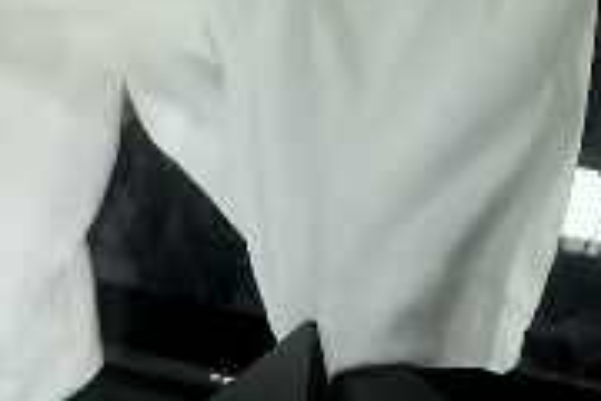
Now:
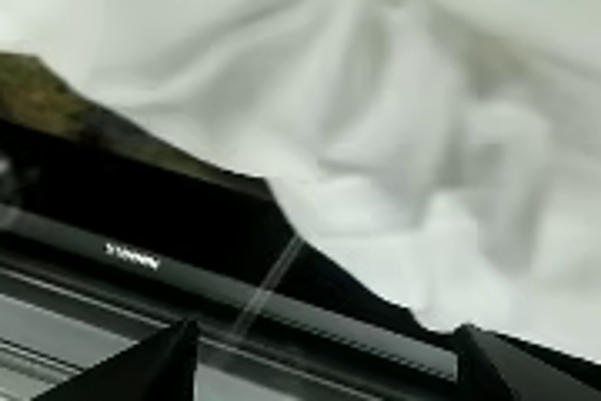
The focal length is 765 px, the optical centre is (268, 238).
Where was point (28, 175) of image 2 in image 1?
[139, 326]
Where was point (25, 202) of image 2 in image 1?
[138, 346]
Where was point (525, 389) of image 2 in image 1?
on the gripper
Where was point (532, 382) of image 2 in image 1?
on the gripper
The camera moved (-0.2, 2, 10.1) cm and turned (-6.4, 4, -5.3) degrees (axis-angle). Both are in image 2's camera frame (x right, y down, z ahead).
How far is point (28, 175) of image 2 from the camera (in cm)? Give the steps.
In image 1: (139, 326)
Lens distortion: small
Corrected for the turn = (139, 326) rotated by (6.4, -4, 5.3) degrees = (81, 226)
Disparity in x = 81 - 28 = 53 px
Pixels from centre = 81 - 268 = -187 px
Depth = (focal length * move right - pixels from centre * move ahead) / disparity = (765 * (-0.2) - (-187) * 10.1) / 53 = (-153 - (-1888.7)) / 53 = 1735.7 / 53 = 32.7 cm
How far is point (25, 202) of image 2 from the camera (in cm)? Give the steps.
In image 1: (138, 346)
Lens distortion: small
Corrected for the turn = (138, 346) rotated by (6.4, -4, 5.3) degrees = (78, 246)
Disparity in x = 78 - 25 = 53 px
Pixels from centre = 78 - 268 = -190 px
Depth = (focal length * move right - pixels from centre * move ahead) / disparity = (765 * (-0.2) - (-190) * 10.1) / 53 = (-153 - (-1919)) / 53 = 1766 / 53 = 33.3 cm
